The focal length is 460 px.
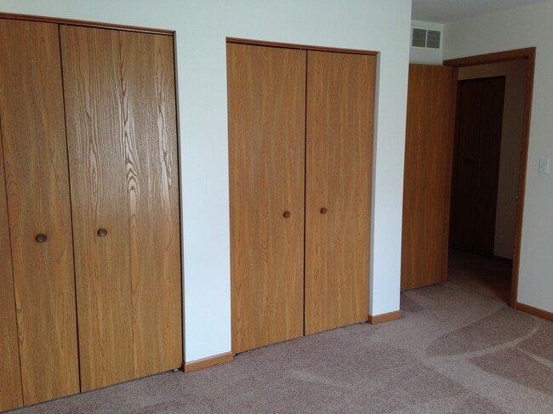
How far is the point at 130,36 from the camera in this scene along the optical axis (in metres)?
2.43

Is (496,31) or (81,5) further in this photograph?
(496,31)

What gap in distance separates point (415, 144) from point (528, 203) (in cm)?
102

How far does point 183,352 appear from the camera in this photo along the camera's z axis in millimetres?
2787

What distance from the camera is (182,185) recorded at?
262cm

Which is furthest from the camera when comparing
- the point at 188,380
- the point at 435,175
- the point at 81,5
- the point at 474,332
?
the point at 435,175

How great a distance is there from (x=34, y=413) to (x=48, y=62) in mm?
1771

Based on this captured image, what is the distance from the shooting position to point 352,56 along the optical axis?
3.14m

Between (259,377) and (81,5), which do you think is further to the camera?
(259,377)

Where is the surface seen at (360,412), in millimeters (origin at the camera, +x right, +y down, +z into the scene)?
(429, 1055, 2361)

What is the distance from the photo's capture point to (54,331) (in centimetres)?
242

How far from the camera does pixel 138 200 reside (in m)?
2.55

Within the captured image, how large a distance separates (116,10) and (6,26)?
509 mm

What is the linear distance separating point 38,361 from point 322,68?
2.40 metres

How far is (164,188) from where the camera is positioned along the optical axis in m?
2.62

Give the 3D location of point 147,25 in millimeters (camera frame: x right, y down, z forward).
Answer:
(-679, -959, 2428)

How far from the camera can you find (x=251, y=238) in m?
2.93

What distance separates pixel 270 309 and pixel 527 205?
2.23 meters

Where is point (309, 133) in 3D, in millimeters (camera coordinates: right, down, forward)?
(216, -482, 3039)

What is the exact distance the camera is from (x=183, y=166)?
261cm

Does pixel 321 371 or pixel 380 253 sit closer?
pixel 321 371

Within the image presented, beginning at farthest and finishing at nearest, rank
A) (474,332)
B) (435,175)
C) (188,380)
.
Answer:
1. (435,175)
2. (474,332)
3. (188,380)

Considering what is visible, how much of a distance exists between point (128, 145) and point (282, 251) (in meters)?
1.19
